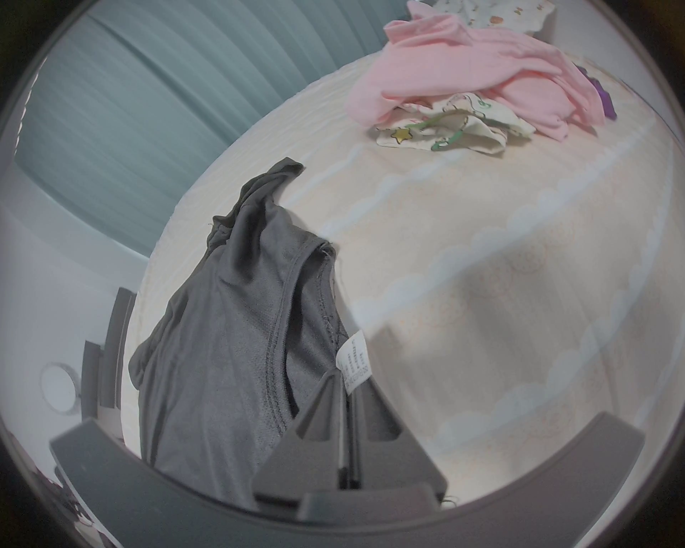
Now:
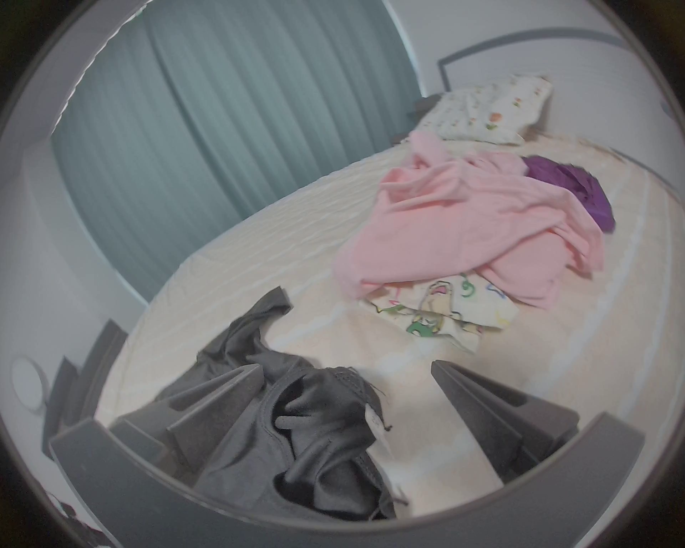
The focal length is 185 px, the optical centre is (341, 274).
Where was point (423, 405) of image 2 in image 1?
[465, 196]
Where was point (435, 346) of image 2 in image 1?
[462, 154]
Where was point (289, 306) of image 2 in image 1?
[302, 167]
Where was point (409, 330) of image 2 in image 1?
[433, 148]
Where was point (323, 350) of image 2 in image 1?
[347, 182]
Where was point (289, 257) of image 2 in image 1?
[292, 141]
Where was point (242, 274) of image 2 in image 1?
[243, 173]
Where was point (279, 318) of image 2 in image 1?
[293, 180]
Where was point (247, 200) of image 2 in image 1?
[231, 126]
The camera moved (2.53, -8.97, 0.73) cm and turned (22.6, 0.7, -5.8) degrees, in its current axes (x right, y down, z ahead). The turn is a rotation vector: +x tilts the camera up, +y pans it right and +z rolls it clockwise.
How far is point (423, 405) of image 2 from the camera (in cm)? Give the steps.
Same point in image 1: (465, 196)
Lens distortion: too large to triangulate
Estimated depth ~ 10.5 cm
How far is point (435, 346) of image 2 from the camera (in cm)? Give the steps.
Same point in image 1: (462, 154)
Lens distortion: too large to triangulate
Estimated depth ~ 13.1 cm
